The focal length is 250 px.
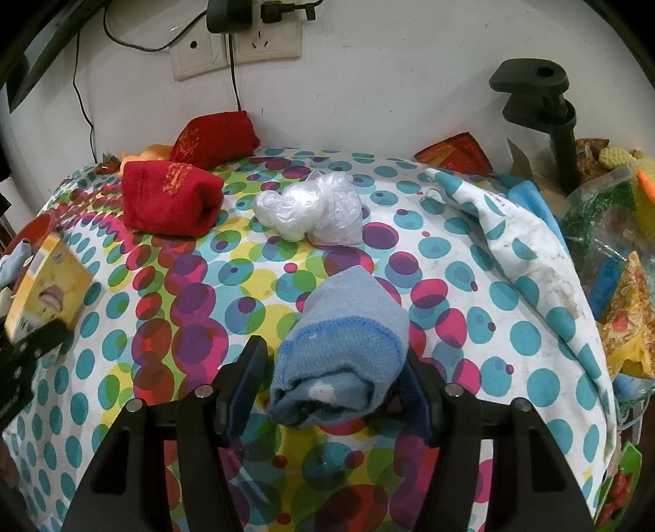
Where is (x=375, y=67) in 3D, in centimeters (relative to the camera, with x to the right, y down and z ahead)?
(5.0, -21.3, 18.6)

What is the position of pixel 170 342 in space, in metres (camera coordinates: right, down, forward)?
(-0.094, 0.039, 0.127)

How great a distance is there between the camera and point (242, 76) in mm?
209

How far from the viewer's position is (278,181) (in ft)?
0.751

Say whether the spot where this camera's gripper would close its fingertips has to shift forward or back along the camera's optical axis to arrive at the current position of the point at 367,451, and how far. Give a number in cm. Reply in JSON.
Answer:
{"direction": "back", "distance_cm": 3.6}

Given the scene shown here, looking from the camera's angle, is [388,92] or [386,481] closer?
[386,481]

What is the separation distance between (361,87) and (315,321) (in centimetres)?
25.0

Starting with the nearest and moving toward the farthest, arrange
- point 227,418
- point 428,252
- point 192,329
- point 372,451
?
point 227,418, point 372,451, point 192,329, point 428,252

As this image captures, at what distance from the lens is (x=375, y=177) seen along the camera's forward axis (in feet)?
0.761

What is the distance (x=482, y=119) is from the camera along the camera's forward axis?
0.197 meters

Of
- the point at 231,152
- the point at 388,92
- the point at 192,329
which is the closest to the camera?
the point at 192,329

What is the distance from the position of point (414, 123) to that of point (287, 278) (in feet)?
0.718

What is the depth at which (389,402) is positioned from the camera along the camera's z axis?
10.8 centimetres

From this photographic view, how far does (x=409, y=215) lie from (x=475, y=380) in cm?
13.5

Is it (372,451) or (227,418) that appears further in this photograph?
(372,451)

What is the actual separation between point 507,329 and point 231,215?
0.737 ft

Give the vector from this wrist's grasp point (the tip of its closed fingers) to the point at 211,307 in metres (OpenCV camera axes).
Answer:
(-0.072, -0.018, 0.014)

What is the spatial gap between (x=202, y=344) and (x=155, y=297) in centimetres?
5.9

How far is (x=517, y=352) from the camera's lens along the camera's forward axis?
11.7cm

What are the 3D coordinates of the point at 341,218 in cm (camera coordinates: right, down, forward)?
(0.9, -3.6, 15.0)

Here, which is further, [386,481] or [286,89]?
[286,89]

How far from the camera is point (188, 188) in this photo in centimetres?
15.8

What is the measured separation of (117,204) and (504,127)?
1.571 ft

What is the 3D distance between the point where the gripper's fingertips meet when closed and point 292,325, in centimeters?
2.2

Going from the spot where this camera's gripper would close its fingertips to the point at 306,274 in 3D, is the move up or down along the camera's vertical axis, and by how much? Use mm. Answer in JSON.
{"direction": "up", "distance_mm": 38}

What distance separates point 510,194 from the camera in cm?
18.5

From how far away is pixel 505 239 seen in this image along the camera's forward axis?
141 mm
